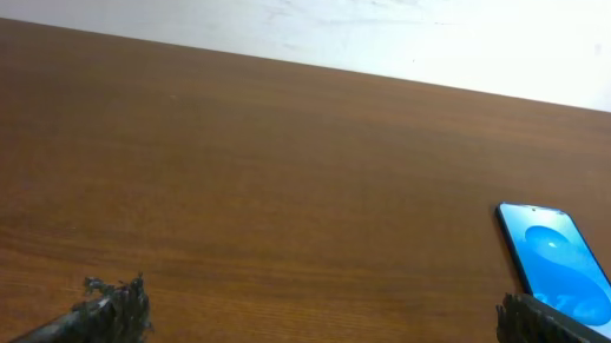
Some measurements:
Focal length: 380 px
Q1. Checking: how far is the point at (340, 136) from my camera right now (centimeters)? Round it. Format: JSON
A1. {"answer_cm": 46}

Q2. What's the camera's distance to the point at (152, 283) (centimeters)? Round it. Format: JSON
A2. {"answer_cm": 28}

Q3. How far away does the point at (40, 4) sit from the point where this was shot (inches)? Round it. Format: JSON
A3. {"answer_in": 23}

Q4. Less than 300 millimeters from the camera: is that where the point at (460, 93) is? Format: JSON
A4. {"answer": false}

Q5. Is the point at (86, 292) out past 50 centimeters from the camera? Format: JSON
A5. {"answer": false}

